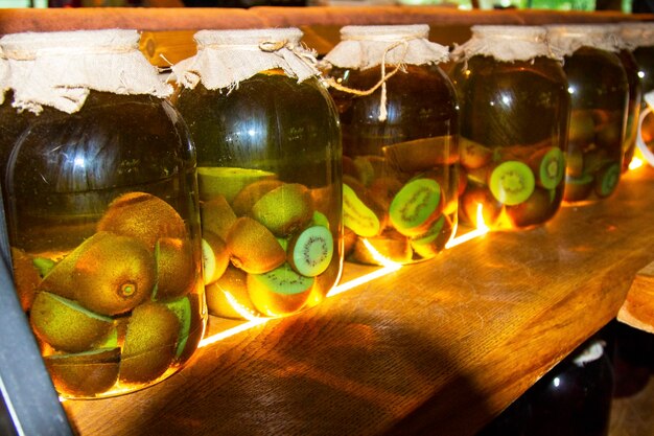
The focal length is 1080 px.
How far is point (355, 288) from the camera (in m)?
0.989
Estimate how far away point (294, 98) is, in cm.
87.5
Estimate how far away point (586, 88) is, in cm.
118.6
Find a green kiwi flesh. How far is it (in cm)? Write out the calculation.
Position in the image: (416, 206)
Opposite edges: (398, 231), (436, 181)
Size in pixels = sqrt((436 - 398)^2 + (231 - 181)^2) = 63 px
True size: about 5.8 cm
Depth = focal length * true size / size in pixels = 1080 * 5.8 / 63 = 99.4 cm
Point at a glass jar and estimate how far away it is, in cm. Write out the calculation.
Position in the image: (263, 170)
Opposite edges: (247, 30), (280, 315)
Size in pixels = sqrt((280 - 247)^2 + (315 - 30)^2) = 287 px
True size: about 23.1 cm
Depth = focal length * true size / size in pixels = 1080 * 23.1 / 287 = 86.9 cm
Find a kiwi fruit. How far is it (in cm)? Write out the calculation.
Position in the image: (142, 219)
Opposite edges: (104, 212), (185, 225)
Size in pixels = sqrt((185 - 104)^2 + (225 - 212)^2) = 82 px
True size: about 5.9 cm
Depth = focal length * true size / size in pixels = 1080 * 5.9 / 82 = 77.7 cm
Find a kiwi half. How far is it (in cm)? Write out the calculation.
Position in the image: (67, 323)
Opposite edges: (31, 311), (106, 336)
Size in pixels = sqrt((106 - 31)^2 + (336 - 311)^2) = 79 px
True size: about 5.5 cm
Depth = focal length * true size / size in pixels = 1080 * 5.5 / 79 = 75.2 cm
